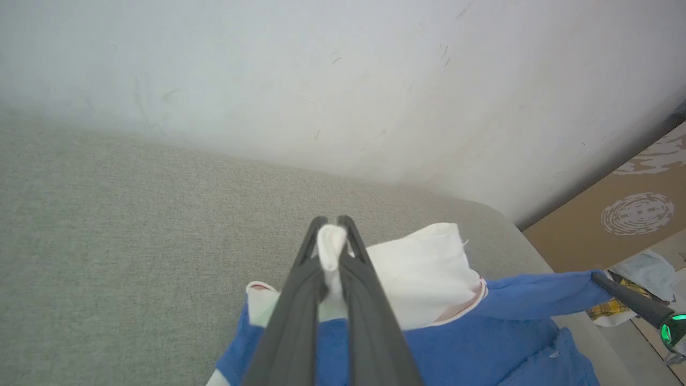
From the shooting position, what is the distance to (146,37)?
0.985 feet

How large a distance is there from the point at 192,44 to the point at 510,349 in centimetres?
51.7

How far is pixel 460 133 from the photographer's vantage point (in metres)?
0.585

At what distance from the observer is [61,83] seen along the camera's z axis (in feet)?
1.014

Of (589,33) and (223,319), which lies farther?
(589,33)

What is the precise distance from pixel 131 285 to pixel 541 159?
95.6 centimetres

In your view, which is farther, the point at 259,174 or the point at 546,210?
the point at 546,210

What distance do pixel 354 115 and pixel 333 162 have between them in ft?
0.373

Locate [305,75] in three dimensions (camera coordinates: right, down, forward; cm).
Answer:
(-5.4, -16.3, 39.0)

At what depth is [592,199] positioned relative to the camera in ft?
2.873

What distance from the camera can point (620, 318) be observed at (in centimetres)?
103.8

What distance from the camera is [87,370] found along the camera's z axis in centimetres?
13.1

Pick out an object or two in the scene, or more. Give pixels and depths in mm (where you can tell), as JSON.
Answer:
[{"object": "white sleeve", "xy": [423, 268]}, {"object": "wall", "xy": [321, 80], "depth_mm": 403}, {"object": "cardboard box", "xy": [616, 225], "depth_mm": 809}]

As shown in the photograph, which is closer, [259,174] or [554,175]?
[259,174]

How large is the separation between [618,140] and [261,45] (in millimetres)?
1112

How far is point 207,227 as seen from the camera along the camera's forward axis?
229mm

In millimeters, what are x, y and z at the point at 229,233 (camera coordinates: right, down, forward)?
(-100, 43, 235)

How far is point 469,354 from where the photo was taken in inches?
9.96
